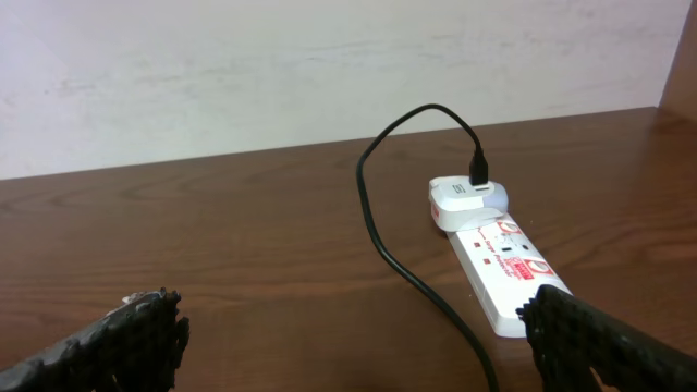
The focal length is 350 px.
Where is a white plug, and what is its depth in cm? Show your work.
Location: (468, 206)
Endpoints: (431, 204), (506, 204)
Size in the image = 506 - 431 = 75 px
True size ~ 7.0 cm
Depth = focal length * true size / size in the image = 350 * 7.0 / 75 = 32.7 cm
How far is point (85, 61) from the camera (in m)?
0.534
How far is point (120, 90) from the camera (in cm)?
55.9
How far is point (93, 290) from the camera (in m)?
0.371
